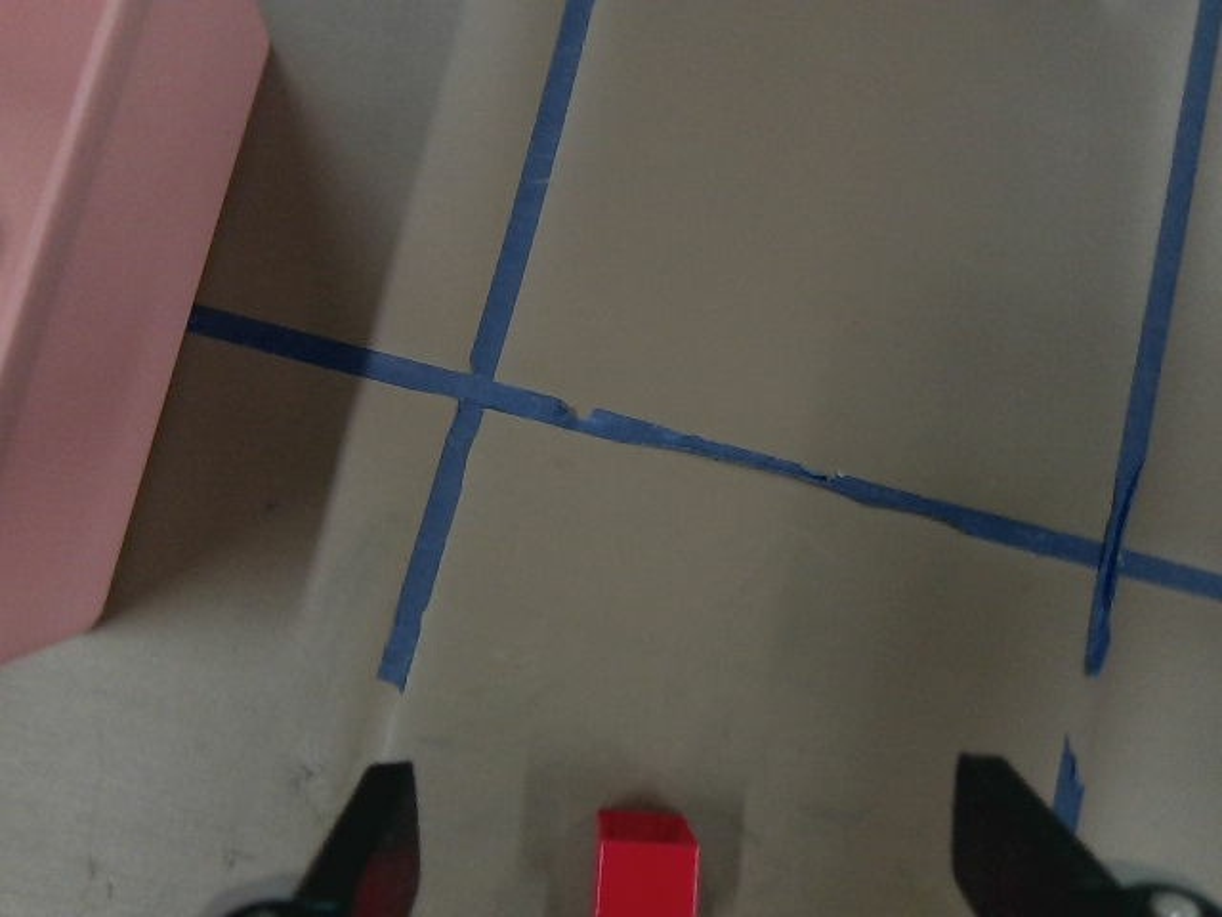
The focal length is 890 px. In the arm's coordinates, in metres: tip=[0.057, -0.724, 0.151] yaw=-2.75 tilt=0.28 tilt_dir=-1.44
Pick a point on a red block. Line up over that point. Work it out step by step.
Red block: pixel (646, 849)
Spot straight below the gripper: (622, 695)
Gap right in the picture: about 0.004 m
Gap up in the picture: about -0.043 m
Picture right, in the arm's axes = (cos(yaw), sin(yaw)) = (cos(-2.75), sin(-2.75)) = (-0.924, -0.382)
Picture up, in the arm's axes = (-sin(yaw), cos(yaw)) = (0.382, -0.924)
Move = gap right * picture right + gap up * picture up = 0.004 * (-0.924, -0.382) + (-0.043) * (0.382, -0.924) = (-0.020, 0.038) m
New position = tip + move = (0.057, -0.724) + (-0.020, 0.038) = (0.037, -0.686) m
Length of the move = sqrt((-0.020)^2 + 0.038^2) = 0.043 m
Lined up already (within 0.02 m)? 0.043 >= 0.02, so no
